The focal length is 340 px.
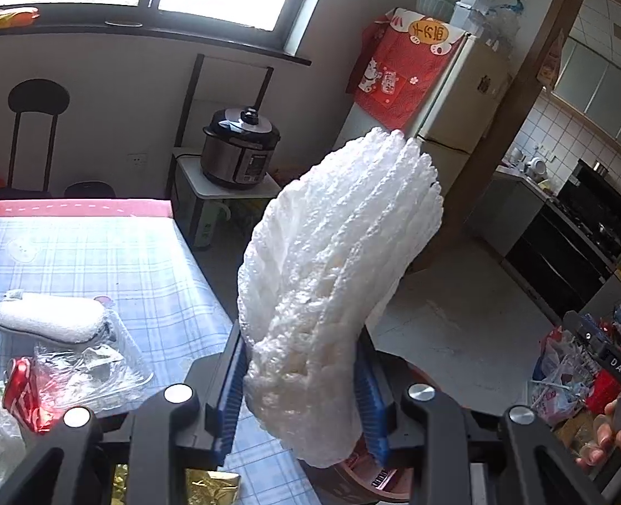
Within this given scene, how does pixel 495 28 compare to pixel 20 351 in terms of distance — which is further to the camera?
pixel 495 28

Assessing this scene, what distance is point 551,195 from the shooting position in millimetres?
2652

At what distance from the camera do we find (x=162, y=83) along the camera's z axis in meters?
1.155

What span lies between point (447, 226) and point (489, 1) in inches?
52.14

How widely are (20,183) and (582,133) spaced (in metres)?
4.264

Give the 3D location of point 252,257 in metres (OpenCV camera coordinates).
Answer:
(-0.019, 0.002, 0.113)

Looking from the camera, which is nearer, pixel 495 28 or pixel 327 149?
pixel 495 28

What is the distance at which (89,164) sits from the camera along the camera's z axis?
47.25 inches

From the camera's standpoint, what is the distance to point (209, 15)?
1.183 meters

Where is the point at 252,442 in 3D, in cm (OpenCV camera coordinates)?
(-6.0, 20.1, 31.8)

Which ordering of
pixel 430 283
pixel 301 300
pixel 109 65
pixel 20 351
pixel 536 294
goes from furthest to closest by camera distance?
pixel 536 294
pixel 430 283
pixel 109 65
pixel 20 351
pixel 301 300

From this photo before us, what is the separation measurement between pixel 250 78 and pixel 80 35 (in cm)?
77.4

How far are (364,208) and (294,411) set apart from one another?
6.4 cm

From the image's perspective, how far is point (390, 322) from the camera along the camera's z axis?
173.8 centimetres

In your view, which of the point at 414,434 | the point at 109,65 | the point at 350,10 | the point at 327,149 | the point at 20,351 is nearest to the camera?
the point at 414,434

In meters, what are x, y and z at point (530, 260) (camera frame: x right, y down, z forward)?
(2.022, 0.081, 2.677)

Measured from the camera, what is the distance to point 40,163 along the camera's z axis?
1.019 meters

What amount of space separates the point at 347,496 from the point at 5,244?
2.146 feet

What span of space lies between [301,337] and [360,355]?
0.061 ft

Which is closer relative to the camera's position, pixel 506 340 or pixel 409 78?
pixel 409 78

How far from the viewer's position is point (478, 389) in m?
1.585

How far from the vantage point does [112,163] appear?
1273 mm

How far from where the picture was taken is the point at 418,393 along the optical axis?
0.074 metres
